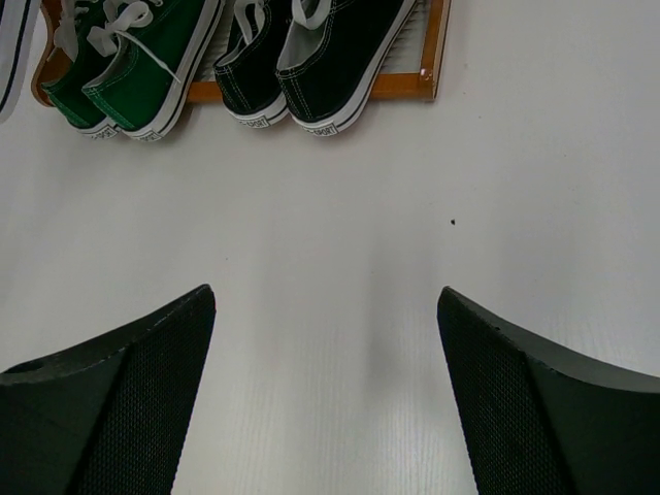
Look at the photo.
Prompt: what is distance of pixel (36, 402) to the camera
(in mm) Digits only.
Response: 60

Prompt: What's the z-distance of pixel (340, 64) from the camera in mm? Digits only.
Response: 314

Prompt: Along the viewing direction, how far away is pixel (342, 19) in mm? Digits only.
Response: 317

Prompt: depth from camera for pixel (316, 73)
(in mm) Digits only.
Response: 300

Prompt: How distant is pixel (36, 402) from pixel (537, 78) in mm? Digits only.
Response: 387

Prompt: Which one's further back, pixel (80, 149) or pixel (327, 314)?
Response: pixel (80, 149)

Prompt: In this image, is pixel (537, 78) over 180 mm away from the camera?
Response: Yes

